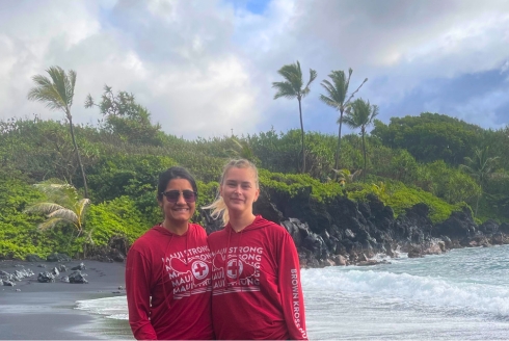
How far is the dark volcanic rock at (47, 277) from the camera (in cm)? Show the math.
Edges: (37, 277), (55, 277)
Real size ≈ 39.4 cm
Apparent size = 55 - 37 = 18 px
Focal length ≈ 550 px
Distance = focal length * real size / apparent size = 550 * 39.4 / 18 = 1203.9 cm
